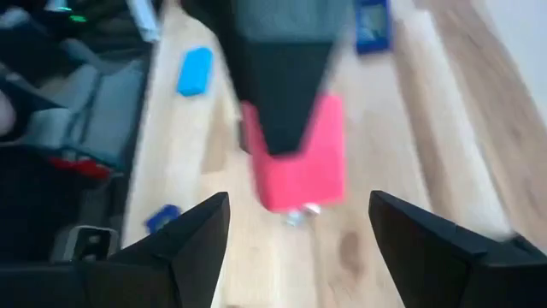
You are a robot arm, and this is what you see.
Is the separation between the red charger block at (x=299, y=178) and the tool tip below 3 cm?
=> Yes.
